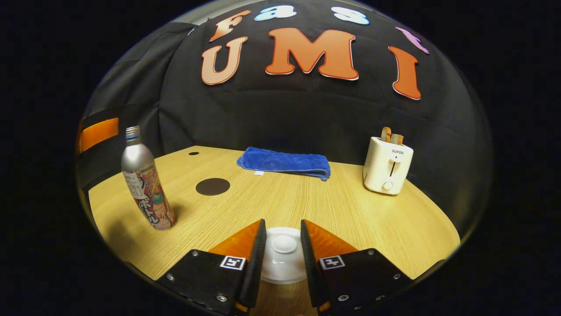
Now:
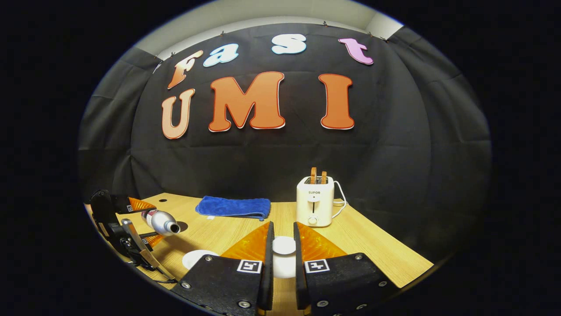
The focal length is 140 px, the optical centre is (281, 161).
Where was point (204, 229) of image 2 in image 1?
[255, 189]
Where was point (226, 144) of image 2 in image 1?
[286, 89]
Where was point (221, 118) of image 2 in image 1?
[282, 62]
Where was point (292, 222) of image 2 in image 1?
[357, 187]
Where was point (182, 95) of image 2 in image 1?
[230, 42]
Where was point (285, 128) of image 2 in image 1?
[358, 82]
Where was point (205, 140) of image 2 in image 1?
[259, 83]
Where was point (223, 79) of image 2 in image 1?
[284, 29]
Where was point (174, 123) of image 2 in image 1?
[218, 69]
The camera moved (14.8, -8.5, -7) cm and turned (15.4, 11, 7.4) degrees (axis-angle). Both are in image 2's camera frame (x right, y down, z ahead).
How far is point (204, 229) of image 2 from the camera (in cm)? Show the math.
Match in image 1: (255, 189)
Lens distortion: too large to triangulate
Depth ≈ 38.8 cm
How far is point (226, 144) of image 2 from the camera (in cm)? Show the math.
Match in image 1: (286, 89)
Lens distortion: too large to triangulate
Depth ≈ 61.9 cm
